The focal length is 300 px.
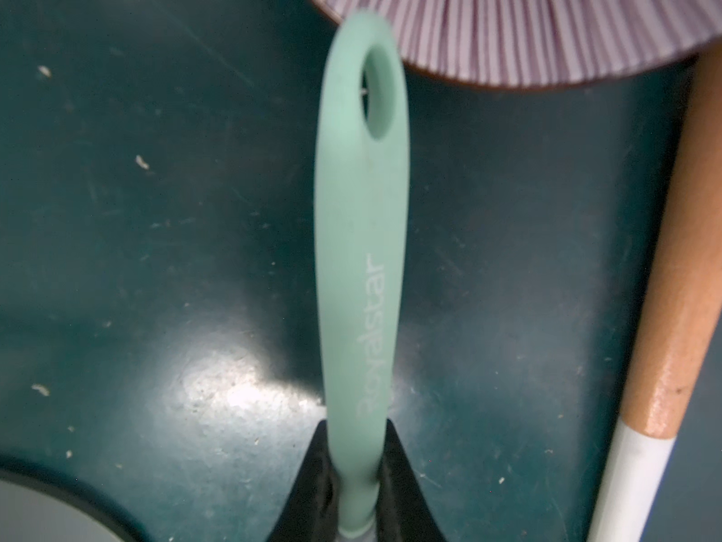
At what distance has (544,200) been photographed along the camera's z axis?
9.9 cm

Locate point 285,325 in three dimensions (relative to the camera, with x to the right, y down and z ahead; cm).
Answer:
(-2.5, 1.7, 9.9)

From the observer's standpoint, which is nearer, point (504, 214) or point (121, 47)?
point (121, 47)

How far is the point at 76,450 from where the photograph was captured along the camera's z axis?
102 mm

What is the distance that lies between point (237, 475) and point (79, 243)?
90 mm

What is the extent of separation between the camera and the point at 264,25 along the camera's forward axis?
0.252ft

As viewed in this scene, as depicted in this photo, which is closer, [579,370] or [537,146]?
[537,146]

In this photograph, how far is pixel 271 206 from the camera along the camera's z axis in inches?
3.50

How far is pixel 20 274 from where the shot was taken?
3.34 inches

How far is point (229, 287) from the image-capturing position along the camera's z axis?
0.307ft

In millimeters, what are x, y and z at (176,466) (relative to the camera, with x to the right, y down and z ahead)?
(-66, 65, 107)

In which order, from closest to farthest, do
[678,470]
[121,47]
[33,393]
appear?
[121,47]
[33,393]
[678,470]

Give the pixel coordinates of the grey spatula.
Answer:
[359, 258]

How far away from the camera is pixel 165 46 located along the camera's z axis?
75 mm

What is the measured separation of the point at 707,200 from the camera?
86mm

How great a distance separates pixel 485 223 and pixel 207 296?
0.296 feet

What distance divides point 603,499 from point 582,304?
0.08m

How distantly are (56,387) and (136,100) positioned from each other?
0.287ft
